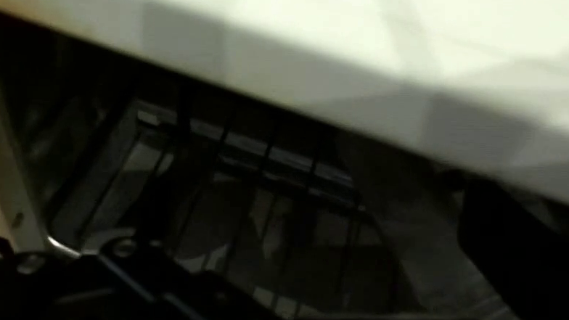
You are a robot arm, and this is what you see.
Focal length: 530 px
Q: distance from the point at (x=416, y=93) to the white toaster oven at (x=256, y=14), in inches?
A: The point at (x=416, y=93) and the white toaster oven at (x=256, y=14) are 1.0 inches apart.
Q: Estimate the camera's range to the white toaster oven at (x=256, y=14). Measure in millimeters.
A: Along the camera's viewing axis, the white toaster oven at (x=256, y=14) is 80 millimeters out.
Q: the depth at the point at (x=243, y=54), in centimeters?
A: Seen from the camera, the point at (x=243, y=54) lies at a depth of 8.3 centimeters.
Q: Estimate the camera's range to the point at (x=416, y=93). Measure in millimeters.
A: Looking through the camera, the point at (x=416, y=93) is about 81 millimeters away.
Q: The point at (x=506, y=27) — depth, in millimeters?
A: The point at (x=506, y=27) sits 87 millimeters from the camera.
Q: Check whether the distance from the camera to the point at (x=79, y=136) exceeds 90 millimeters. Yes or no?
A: yes
